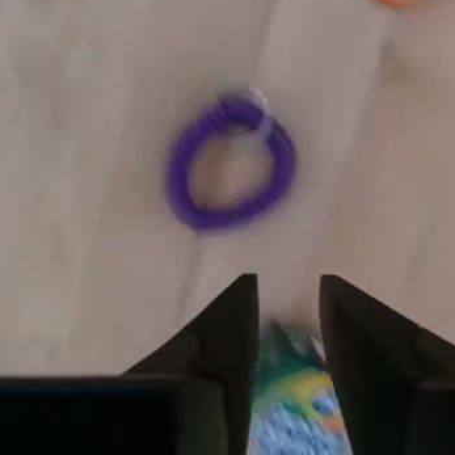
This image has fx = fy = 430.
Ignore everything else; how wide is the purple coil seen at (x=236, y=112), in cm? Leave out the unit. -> 5.5
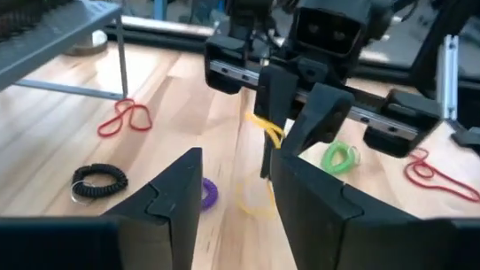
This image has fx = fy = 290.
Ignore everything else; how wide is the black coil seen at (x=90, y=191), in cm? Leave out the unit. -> 5.3
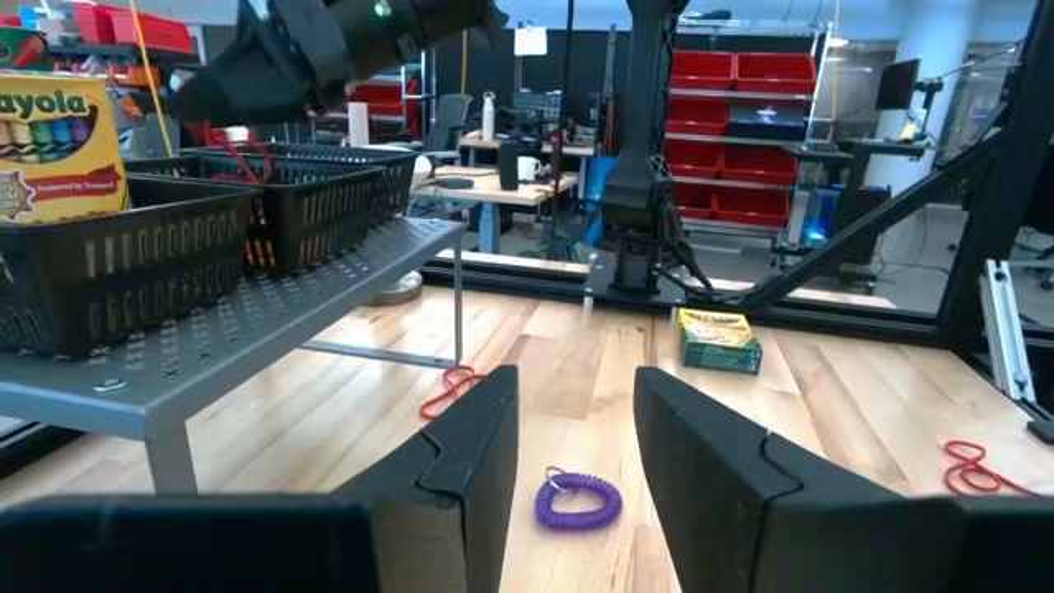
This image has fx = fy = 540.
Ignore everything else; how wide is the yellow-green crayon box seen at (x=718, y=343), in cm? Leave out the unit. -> 7.7
